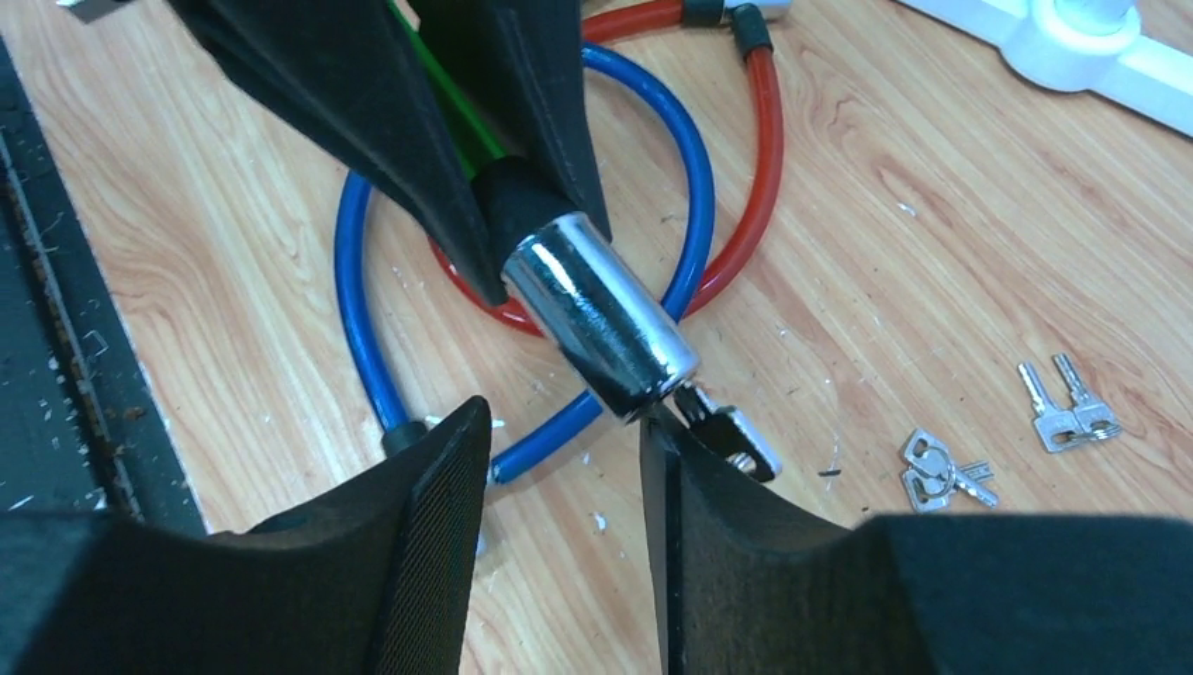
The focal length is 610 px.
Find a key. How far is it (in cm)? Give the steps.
Location: (1058, 428)
Edge pixels: (1022, 363), (1069, 449)
Apparent size = √((1069 - 1022)² + (449 - 363)²) = 98 px
Actual size ≈ 4.1 cm
Distance from the camera = focal length × actual size / apparent size = 610 × 4.1 / 98 = 25.5 cm
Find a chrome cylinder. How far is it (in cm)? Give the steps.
Location: (594, 310)
Edge pixels: (532, 234), (665, 395)
Apparent size = √((665 - 532)² + (395 - 234)²) = 209 px
Actual size ≈ 4.0 cm
Distance from the camera = focal length × actual size / apparent size = 610 × 4.0 / 209 = 11.7 cm
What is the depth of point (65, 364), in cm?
27.1
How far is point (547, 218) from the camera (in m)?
0.117
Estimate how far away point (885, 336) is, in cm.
28.1
